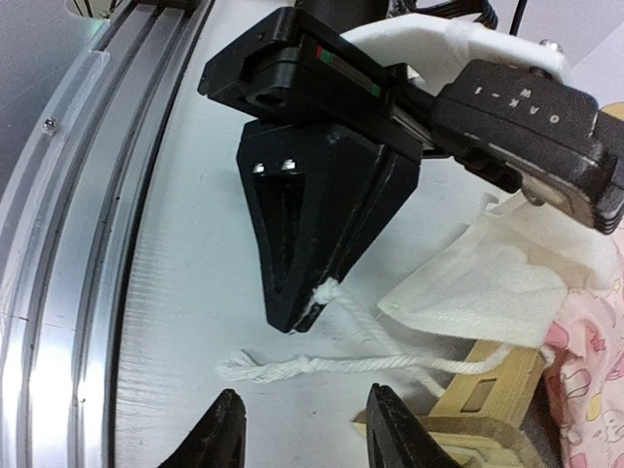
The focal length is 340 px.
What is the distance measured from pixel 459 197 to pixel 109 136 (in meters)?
0.308

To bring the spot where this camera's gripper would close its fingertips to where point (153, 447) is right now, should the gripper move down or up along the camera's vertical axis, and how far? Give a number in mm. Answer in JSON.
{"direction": "down", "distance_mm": 59}

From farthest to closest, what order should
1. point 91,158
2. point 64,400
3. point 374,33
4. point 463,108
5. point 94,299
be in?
point 91,158
point 94,299
point 64,400
point 374,33
point 463,108

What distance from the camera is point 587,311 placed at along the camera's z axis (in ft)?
0.356

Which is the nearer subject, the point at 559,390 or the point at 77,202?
the point at 559,390

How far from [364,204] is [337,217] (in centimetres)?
1.1

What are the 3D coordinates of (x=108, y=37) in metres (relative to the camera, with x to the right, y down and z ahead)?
(-0.170, -0.170, 0.220)

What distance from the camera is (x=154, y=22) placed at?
247mm

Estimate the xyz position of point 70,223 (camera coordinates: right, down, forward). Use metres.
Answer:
(-0.133, -0.006, 0.159)

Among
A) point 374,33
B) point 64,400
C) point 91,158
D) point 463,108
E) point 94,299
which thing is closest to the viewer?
point 463,108

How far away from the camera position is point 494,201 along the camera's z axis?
0.334 meters

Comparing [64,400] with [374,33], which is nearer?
[374,33]

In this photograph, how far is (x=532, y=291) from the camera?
0.402 feet

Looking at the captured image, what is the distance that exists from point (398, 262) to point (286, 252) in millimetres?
134

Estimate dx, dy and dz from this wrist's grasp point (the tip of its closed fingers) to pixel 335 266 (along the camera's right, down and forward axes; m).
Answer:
(0.010, -0.040, 0.027)

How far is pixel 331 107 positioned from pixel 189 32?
0.817ft

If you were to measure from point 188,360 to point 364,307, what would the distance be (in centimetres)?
11.7

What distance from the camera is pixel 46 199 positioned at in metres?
0.156

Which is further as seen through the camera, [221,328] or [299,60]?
[221,328]

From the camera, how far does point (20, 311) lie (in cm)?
12.9

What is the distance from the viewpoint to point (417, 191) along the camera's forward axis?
0.287 meters

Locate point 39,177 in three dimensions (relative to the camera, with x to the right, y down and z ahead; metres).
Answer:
(-0.162, -0.035, 0.158)

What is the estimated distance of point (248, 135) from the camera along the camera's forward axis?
0.446 feet

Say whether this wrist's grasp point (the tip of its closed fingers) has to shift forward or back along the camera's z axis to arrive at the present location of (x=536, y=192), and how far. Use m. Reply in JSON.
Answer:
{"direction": "back", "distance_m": 0.019}

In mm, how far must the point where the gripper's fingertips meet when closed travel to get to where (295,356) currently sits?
96

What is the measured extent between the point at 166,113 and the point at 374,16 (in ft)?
0.547

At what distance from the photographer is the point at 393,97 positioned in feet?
0.359
